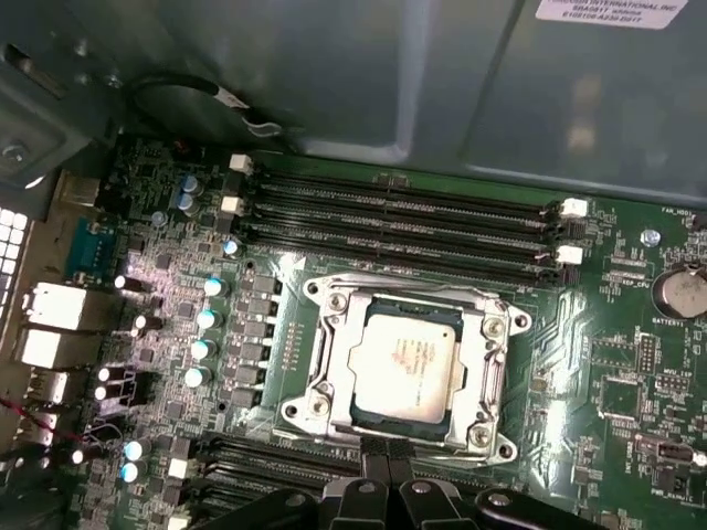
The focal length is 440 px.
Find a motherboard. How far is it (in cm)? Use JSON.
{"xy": [619, 364], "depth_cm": 18.8}
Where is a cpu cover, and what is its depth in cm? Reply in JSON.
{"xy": [491, 351], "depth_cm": 18.7}
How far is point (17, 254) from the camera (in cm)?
17.6
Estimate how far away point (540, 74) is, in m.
0.127
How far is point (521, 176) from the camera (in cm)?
19.6
